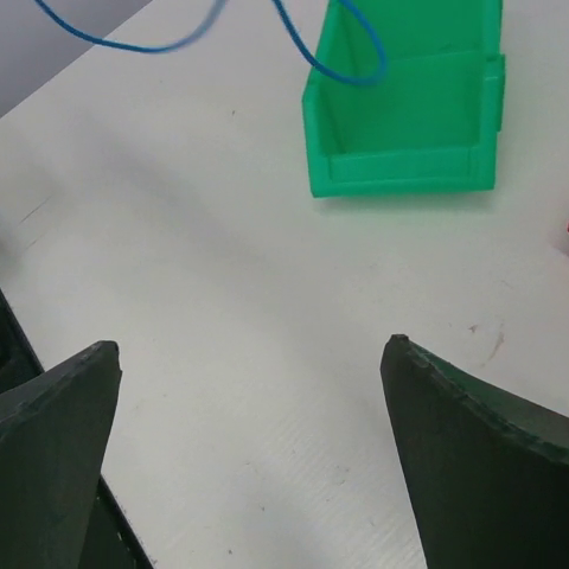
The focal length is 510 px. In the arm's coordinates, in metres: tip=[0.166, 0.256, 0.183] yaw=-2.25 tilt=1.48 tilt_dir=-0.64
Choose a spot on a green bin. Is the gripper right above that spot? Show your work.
Green bin: pixel (402, 135)
Spot straight below the gripper: (355, 483)
Gap right in the image ≈ 0.066 m
Gap up in the image ≈ 0.256 m
Image right, in the arm's axes = (cos(yaw), sin(yaw)) = (cos(-2.25), sin(-2.25)) = (-0.628, -0.778)
Image up, in the arm's axes = (-sin(yaw), cos(yaw)) = (0.778, -0.628)
Move = gap right × image right + gap up × image up = 0.066 × (-0.628, -0.778) + 0.256 × (0.778, -0.628) = (0.158, -0.212) m
New position = tip + move = (0.166, 0.256) + (0.158, -0.212) = (0.324, 0.044) m
Distance to move = √(0.158² + (-0.212)²) = 0.264 m
Lined up (within 0.02 m)? 0.264 ≥ 0.02, so no
